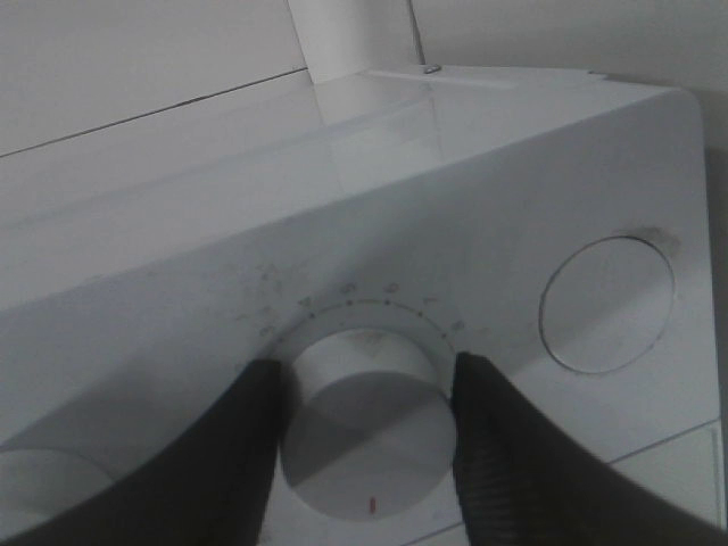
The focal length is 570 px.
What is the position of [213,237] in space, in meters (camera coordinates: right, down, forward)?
(-0.030, -0.003, 0.114)

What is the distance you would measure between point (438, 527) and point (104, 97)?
0.832 metres

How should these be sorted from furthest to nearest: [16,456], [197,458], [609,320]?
[609,320] → [16,456] → [197,458]

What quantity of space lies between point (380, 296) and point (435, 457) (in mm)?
35

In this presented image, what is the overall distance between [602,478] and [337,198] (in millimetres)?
69

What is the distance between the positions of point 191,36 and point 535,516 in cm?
88.6

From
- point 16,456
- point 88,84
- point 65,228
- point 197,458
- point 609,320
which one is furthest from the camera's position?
point 88,84

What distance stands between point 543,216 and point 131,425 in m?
0.099

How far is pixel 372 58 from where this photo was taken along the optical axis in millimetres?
489

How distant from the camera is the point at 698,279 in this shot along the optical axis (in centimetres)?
14.0

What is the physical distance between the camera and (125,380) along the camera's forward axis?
0.117 m

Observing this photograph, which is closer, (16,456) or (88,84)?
(16,456)

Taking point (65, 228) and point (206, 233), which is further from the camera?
point (65, 228)

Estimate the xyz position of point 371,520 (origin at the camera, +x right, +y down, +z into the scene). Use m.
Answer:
(0.002, 0.055, 0.117)

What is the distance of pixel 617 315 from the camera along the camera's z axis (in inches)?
5.41

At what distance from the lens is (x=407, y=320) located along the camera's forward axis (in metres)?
0.126

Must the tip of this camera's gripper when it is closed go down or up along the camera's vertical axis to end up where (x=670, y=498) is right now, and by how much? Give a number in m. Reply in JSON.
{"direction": "down", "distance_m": 0.038}

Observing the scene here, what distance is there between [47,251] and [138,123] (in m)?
0.774

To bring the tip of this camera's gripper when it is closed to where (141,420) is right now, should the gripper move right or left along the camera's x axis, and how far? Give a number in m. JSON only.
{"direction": "left", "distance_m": 0.047}

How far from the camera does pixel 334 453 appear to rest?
0.111 meters

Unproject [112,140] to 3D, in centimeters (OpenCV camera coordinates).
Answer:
(-36.8, -16.2, 83.7)

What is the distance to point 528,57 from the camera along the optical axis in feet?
0.759

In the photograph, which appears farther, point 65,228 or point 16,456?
point 65,228

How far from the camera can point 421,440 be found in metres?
0.113

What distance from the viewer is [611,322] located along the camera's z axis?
5.42 inches

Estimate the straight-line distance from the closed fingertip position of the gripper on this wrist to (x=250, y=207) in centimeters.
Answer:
4.9

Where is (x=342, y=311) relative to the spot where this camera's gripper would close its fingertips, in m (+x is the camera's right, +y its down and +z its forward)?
(-0.005, -0.018, 0.002)
